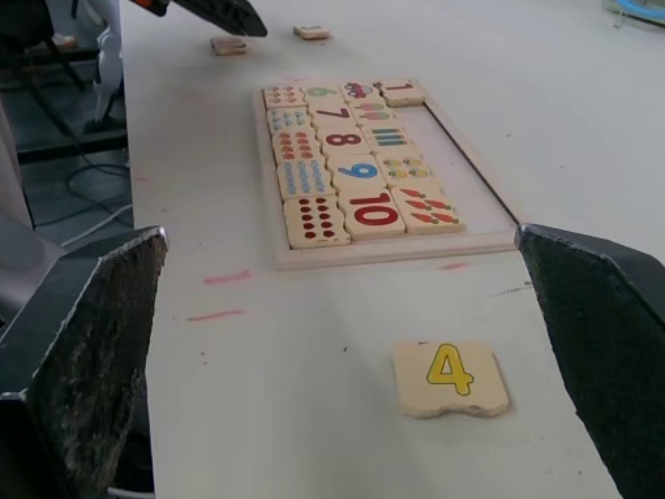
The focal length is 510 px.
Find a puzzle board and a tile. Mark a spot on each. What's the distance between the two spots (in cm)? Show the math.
Puzzle board: at (404, 189), depth: about 26.9 cm
Tile: at (442, 375), depth: about 17.6 cm
Offset in the image plane: about 6.8 cm
Depth offset = 26.9 - 17.6 = 9.3 cm
Straight-line distance = sqrt(offset in the image plane^2 + depth offset^2) = sqrt(6.8^2 + 9.3^2) = 11.5 cm
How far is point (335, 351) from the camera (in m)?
0.192
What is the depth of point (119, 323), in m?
0.078
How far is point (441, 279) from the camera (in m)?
0.223
